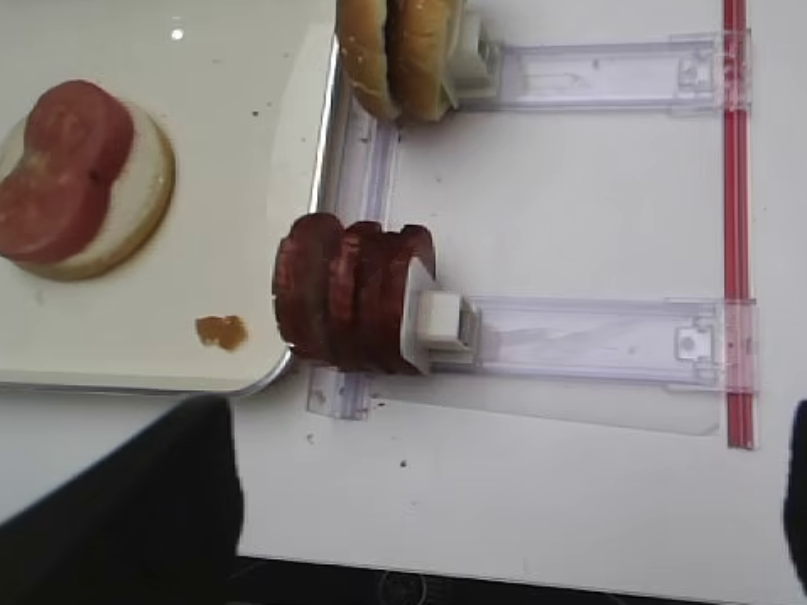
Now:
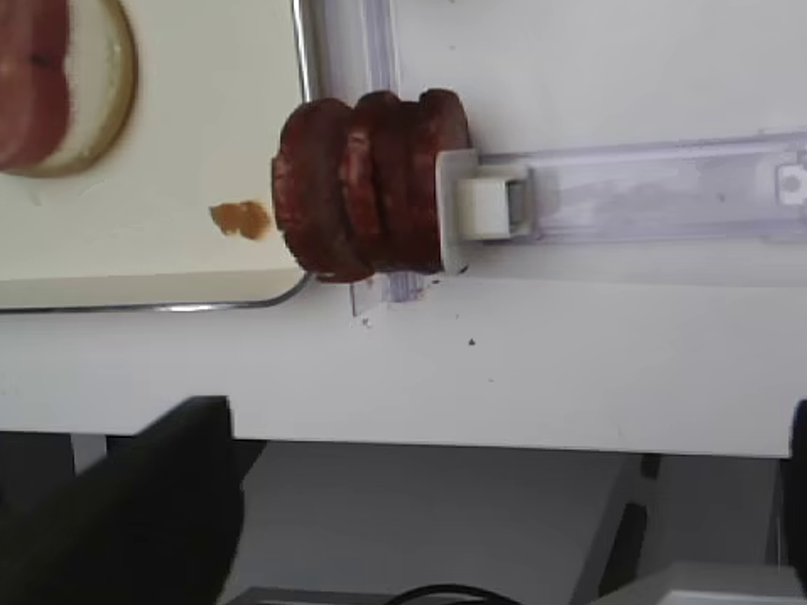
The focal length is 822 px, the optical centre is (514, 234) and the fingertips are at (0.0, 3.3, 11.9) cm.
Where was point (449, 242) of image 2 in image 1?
[408, 337]
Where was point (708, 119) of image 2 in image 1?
[626, 286]
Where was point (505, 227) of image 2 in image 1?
[454, 334]
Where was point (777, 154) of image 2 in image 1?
[677, 318]
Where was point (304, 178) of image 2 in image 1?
[303, 258]
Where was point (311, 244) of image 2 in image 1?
[295, 313]
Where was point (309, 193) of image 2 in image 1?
[304, 272]
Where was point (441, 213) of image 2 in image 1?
[405, 308]
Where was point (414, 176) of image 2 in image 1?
[389, 275]
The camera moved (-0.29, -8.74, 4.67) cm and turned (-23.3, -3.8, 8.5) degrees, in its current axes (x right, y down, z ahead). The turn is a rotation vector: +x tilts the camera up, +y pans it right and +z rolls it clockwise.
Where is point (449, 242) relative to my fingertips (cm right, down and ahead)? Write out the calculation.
Same point in image 1: (408, 337)
Lens distortion: small
Without the rotation = (408, 337) rotated by (23.3, 3.8, -8.5) degrees = (453, 9)
Parallax in y = 9 - 242 = -233 px
Pixels from centre = 9 - 234 = -225 px
Depth = (focal length * move down - pixels from centre * move ahead) / parallax = (822 * (-8.74) - (-225) * 4.67) / (-233) = (-7184.28 - (-1050.75)) / (-233) = -6133.53 / (-233) = 26.3 cm
Right of the camera = (x - centre x) * depth / focal length = (449 - 514) * 26.3 / 822 = -2.1 cm
Down from the camera = (y - centre y) * depth / focal length = (242 - 234) * 26.3 / 822 = 0.3 cm
Offset = (right, down, depth) - fingertips = (-2.1, 0.3, 26.3) - (0.0, 3.3, 11.9) = (-2.1, -3.0, 14.4) cm
Between the fingers? no
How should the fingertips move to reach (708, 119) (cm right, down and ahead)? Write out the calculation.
Same point in image 1: (626, 286)
Lens distortion: small
Without the rotation = (626, 286) rotated by (23.3, 3.8, -8.5) degrees = (672, -84)
Parallax in y = -84 - 119 = -203 px
Pixels from centre = -84 - 234 = -318 px
Depth = (focal length * move down - pixels from centre * move ahead) / parallax = (822 * (-8.74) - (-318) * 4.67) / (-203) = (-7184.28 - (-1485.06)) / (-203) = -5699.22 / (-203) = 28.1 cm
Right of the camera = (x - centre x) * depth / focal length = (708 - 514) * 28.1 / 822 = 6.6 cm
Down from the camera = (y - centre y) * depth / focal length = (119 - 234) * 28.1 / 822 = -3.9 cm
Offset = (right, down, depth) - fingertips = (6.6, -3.9, 28.1) - (0.0, 3.3, 11.9) = (6.6, -7.2, 16.2) cm
Between the fingers? no
